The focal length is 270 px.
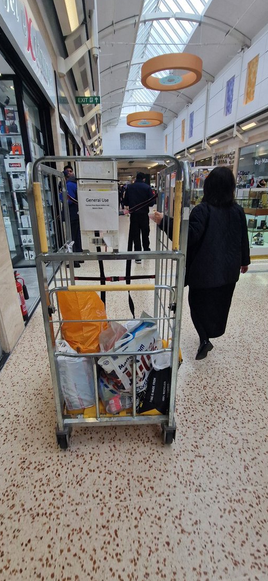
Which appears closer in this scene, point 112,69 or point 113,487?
point 113,487

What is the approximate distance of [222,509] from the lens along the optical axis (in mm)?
1198

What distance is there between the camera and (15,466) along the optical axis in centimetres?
137

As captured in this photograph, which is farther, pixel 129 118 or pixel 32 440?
pixel 129 118

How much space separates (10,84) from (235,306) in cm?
378

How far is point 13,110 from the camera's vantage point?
377cm

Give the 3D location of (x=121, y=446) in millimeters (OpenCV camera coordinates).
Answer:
(-71, 847, 1477)

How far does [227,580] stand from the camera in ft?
3.24

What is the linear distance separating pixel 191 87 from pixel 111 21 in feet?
21.2

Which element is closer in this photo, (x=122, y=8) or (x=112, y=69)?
(x=122, y=8)

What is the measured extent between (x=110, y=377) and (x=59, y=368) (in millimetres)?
274

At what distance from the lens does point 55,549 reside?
41.7 inches

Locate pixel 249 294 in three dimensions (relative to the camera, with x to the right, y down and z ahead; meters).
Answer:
(1.51, 0.05, 3.49)

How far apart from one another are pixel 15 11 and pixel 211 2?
874 centimetres

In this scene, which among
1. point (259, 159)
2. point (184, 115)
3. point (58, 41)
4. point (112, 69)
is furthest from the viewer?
point (184, 115)

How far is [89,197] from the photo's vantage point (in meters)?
1.04

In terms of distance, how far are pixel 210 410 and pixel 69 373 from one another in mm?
952

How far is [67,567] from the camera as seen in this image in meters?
1.01

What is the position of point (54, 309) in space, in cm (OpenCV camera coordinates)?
(-37, 9, 123)

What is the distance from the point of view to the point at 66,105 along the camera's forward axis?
17.6 feet

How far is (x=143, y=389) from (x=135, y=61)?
51.3 feet

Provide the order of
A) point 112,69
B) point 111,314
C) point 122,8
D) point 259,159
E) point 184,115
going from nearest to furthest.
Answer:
point 111,314, point 122,8, point 259,159, point 112,69, point 184,115

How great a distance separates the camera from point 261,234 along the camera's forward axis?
16.1ft
